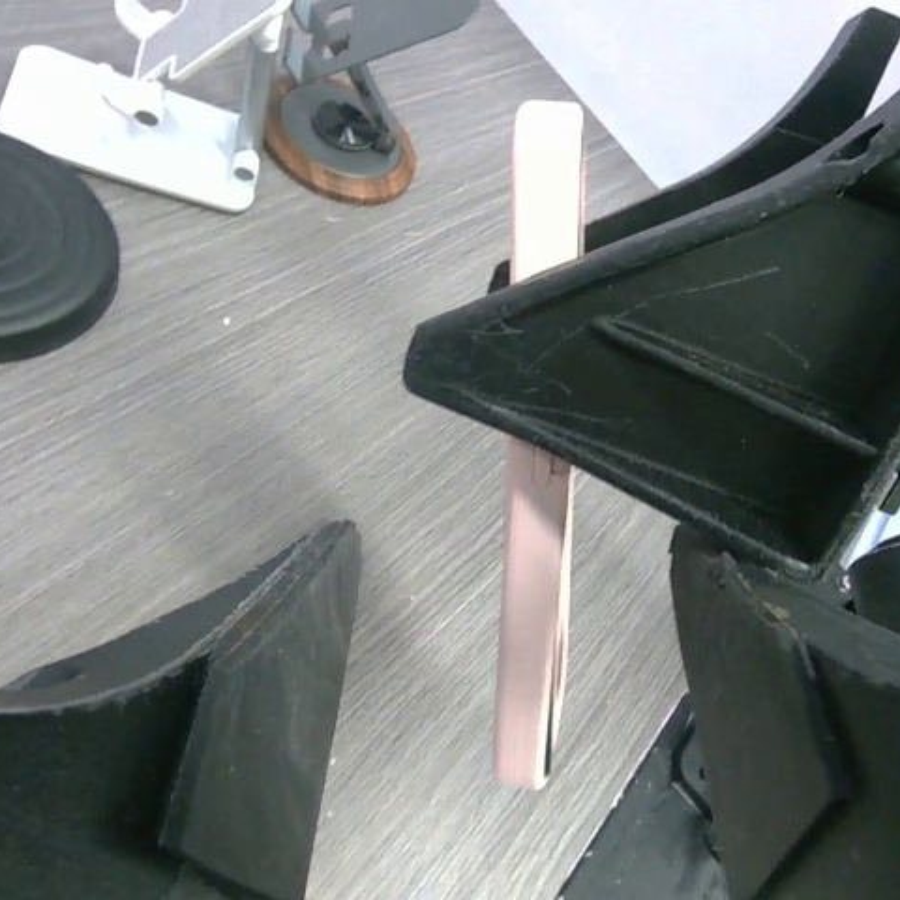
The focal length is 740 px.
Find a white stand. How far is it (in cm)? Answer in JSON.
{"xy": [66, 92], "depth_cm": 34.4}
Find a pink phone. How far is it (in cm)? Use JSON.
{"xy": [550, 130], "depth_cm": 12.7}
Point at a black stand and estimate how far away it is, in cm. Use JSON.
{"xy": [25, 242], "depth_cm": 29.4}
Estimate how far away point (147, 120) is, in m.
0.32
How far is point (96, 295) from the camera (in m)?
0.31
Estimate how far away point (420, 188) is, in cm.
45.0
